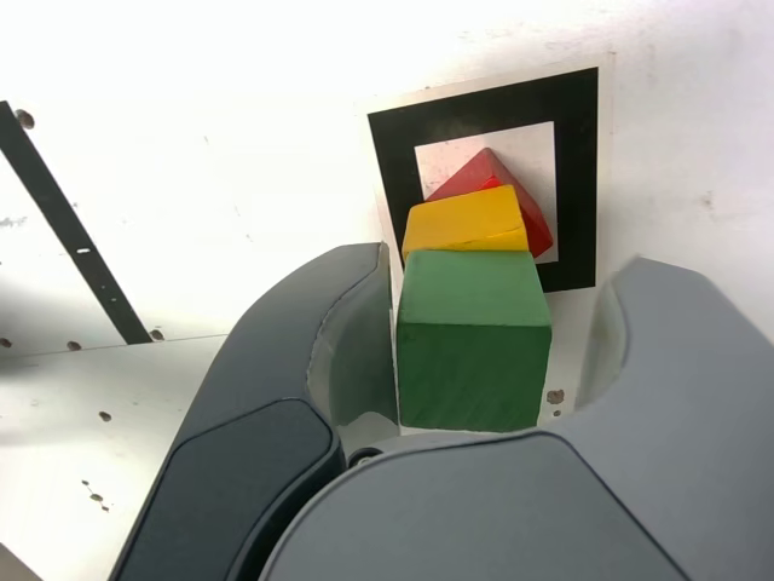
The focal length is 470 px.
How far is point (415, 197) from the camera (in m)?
0.229
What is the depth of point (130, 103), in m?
0.220
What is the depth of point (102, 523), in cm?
43.8
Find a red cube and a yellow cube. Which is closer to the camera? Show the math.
Red cube: at (489, 183), depth: about 18.3 cm
Yellow cube: at (466, 224), depth: about 15.6 cm
Compare the depths: 15.6 < 18.3
Closer to the camera: yellow cube
